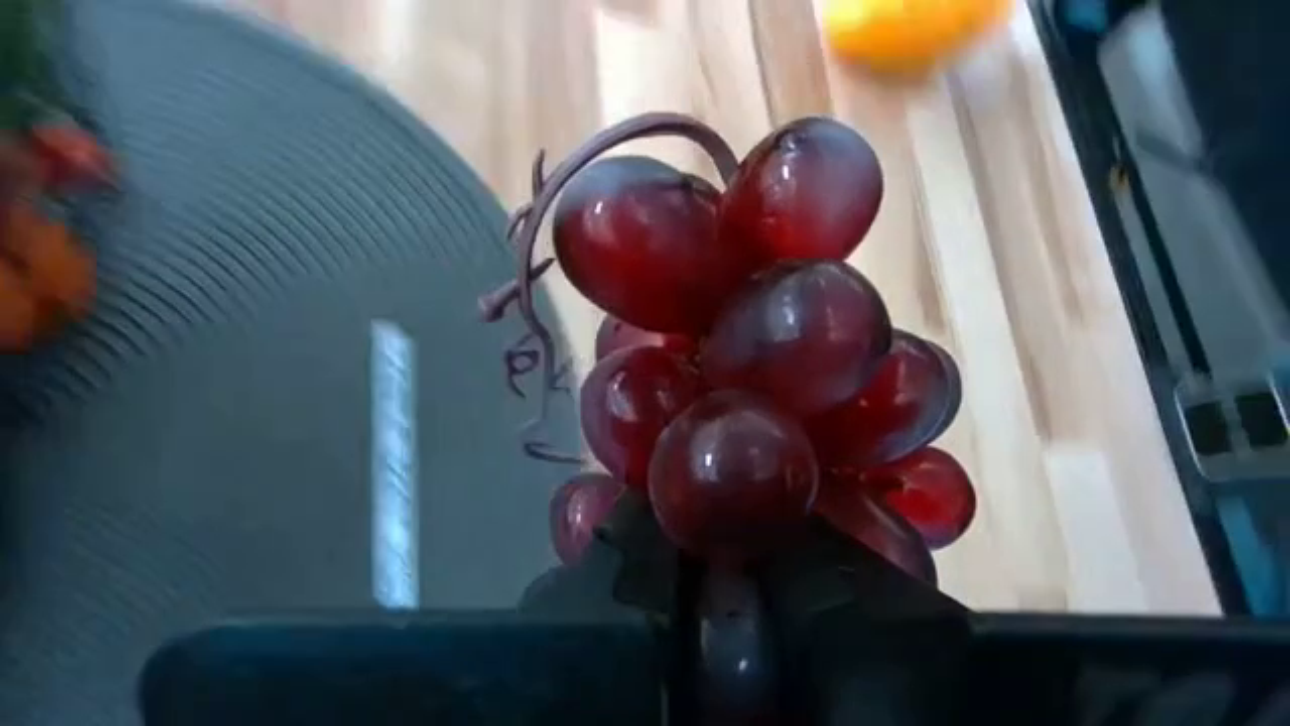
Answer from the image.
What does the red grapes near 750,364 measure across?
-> 2.1cm.
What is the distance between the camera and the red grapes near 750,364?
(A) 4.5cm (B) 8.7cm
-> (B)
